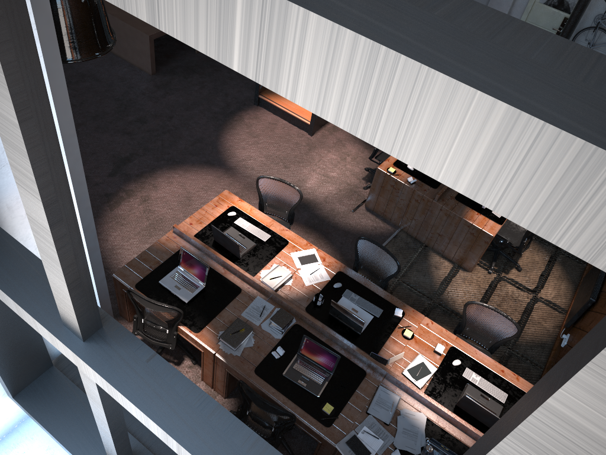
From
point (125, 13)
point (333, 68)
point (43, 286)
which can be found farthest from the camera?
point (125, 13)

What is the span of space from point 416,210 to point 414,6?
271 inches

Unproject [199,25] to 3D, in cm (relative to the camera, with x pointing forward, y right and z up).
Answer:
(34, -7, 13)

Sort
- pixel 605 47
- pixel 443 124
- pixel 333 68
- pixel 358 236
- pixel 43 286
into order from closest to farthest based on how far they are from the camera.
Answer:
pixel 443 124 → pixel 333 68 → pixel 43 286 → pixel 358 236 → pixel 605 47

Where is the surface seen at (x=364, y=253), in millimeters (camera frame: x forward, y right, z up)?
(5828, 680, -286)

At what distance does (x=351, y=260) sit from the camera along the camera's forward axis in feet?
22.5

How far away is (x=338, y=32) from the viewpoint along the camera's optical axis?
0.29 m

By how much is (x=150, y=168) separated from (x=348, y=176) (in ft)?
9.56

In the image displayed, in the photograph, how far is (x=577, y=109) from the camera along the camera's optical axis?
0.26 meters

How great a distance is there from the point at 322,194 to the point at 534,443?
7238 millimetres

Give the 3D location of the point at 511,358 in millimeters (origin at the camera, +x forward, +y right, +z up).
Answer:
(6209, 2461, -1544)

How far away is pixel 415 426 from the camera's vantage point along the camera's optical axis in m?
4.64

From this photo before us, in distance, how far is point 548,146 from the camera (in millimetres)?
252

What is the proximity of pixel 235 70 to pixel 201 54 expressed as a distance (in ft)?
32.9

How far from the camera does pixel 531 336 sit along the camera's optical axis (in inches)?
255

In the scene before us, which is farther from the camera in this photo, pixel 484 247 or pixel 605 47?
pixel 605 47

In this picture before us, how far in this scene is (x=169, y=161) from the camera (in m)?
7.61

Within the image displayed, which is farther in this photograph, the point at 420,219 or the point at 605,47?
the point at 605,47

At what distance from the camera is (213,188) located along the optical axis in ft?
24.2

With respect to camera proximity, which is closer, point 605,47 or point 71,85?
point 71,85

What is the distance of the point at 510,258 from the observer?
283 inches

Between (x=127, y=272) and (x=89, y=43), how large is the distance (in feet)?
11.2

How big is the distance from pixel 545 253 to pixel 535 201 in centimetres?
798
